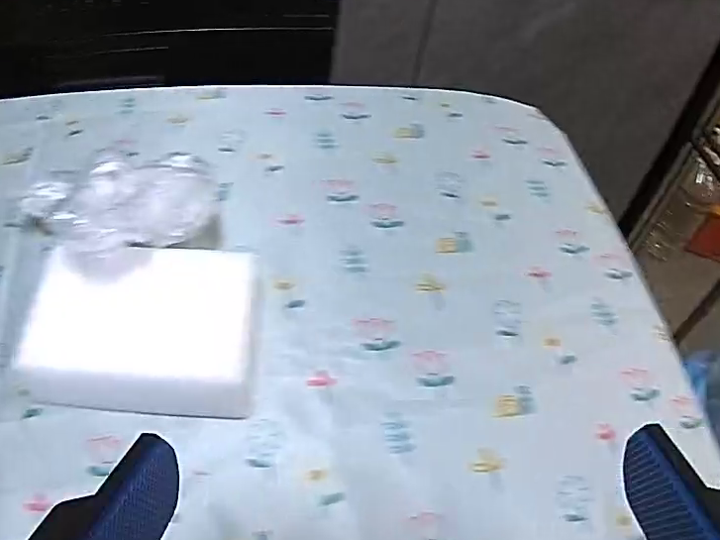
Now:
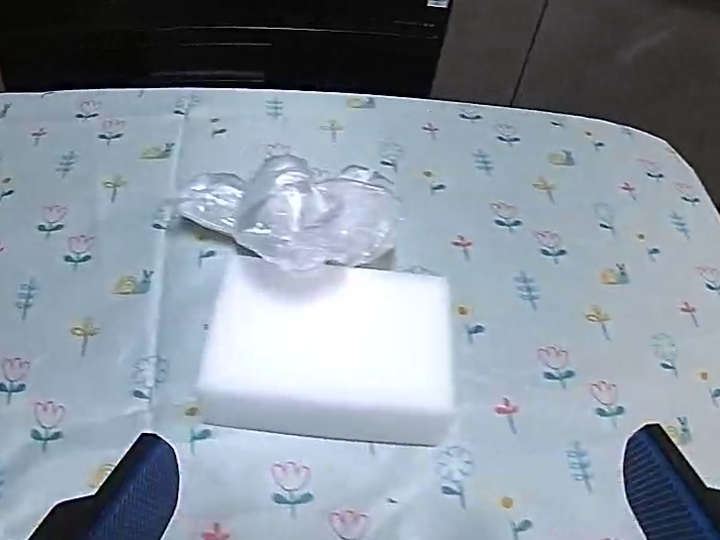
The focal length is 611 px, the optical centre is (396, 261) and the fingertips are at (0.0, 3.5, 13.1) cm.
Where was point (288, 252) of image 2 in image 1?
[82, 235]
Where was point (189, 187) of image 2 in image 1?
[33, 186]
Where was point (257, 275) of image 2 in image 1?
[72, 261]
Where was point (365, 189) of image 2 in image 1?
[178, 174]
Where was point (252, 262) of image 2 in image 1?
[66, 248]
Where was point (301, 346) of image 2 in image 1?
[105, 324]
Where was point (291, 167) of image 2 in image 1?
[111, 158]
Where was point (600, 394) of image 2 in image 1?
[427, 364]
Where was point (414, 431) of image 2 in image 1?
[211, 403]
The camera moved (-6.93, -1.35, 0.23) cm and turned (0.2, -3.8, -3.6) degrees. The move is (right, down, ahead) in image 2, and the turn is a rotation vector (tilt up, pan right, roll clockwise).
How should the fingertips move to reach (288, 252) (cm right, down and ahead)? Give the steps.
Match in image 1: (82, 235)
Lens distortion: too large to triangulate
Depth ≈ 24.8 cm
Right of the camera = (x - centre x) · depth / focal length = (288 - 396) · 24.8 / 611 = -4.4 cm
Down from the camera = (y - centre y) · depth / focal length = (252 - 261) · 24.8 / 611 = -0.4 cm
Offset = (right, down, depth) - fingertips = (-4.4, -0.4, 24.8) - (0.0, 3.5, 13.1) = (-4.4, -3.9, 11.7) cm
Is that point where the fingertips would close? no
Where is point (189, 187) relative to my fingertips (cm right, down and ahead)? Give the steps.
Match in image 1: (33, 186)
Lens distortion: too large to triangulate
Depth ≈ 29.1 cm
Right of the camera ≈ -10.3 cm
Down from the camera ≈ -3.7 cm
Offset = (right, down, depth) - fingertips = (-10.3, -3.7, 29.1) - (0.0, 3.5, 13.1) = (-10.3, -7.2, 16.0) cm
Is that point where the fingertips would close? no
